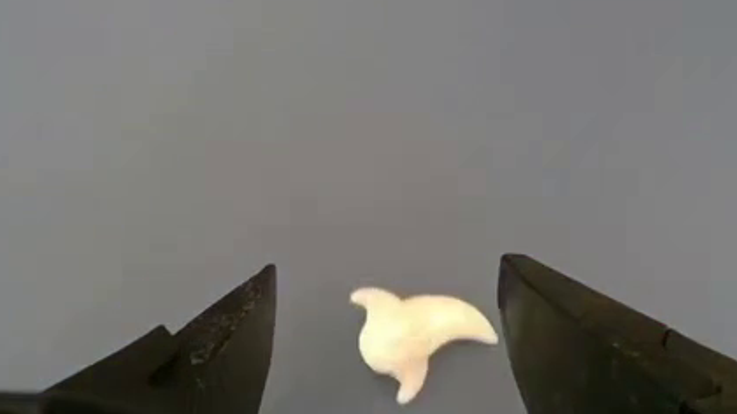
The lateral move that lines the hand up with the white ghost is 1.1 cm right.
Projected onto the approach axis, the distance from the fingertips to the white ghost comes to 1.0 cm.
